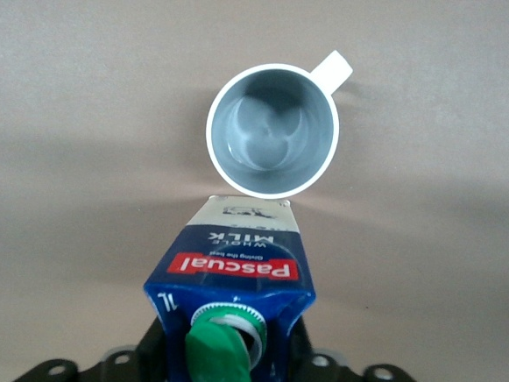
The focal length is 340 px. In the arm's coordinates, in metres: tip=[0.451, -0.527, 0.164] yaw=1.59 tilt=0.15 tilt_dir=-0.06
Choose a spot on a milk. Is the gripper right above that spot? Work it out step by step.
Milk: pixel (230, 272)
Where the gripper would land: (230, 342)
Offset right in the image ≈ 0.002 m
Offset up in the image ≈ 0.040 m
Image right, in the arm's axes = (cos(yaw), sin(yaw)) = (cos(1.59), sin(1.59)) = (-0.019, 1.000)
Image up, in the arm's axes = (-sin(yaw), cos(yaw)) = (-1.000, -0.019)
Move = offset right * image right + offset up * image up = 0.002 * (-0.019, 1.000) + 0.040 * (-1.000, -0.019) = (-0.040, 0.001) m
Goal = tip + move = (0.451, -0.527) + (-0.040, 0.001) = (0.411, -0.526) m
Distance to move = sqrt((-0.040)^2 + 0.001^2) = 0.040 m
Lined up (within 0.02 m)? 0.040 >= 0.02, so no
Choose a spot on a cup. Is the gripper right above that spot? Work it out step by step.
Cup: pixel (273, 130)
Where the gripper would land: (230, 342)
Offset right in the image ≈ 0.030 m
Offset up in the image ≈ 0.099 m
Image right, in the arm's axes = (cos(yaw), sin(yaw)) = (cos(1.59), sin(1.59)) = (-0.019, 1.000)
Image up, in the arm's axes = (-sin(yaw), cos(yaw)) = (-1.000, -0.019)
Move = offset right * image right + offset up * image up = 0.030 * (-0.019, 1.000) + 0.099 * (-1.000, -0.019) = (-0.100, 0.028) m
Goal = tip + move = (0.451, -0.527) + (-0.100, 0.028) = (0.351, -0.499) m
Distance to move = sqrt((-0.100)^2 + 0.028^2) = 0.104 m
Lined up (within 0.02 m)? 0.104 >= 0.02, so no
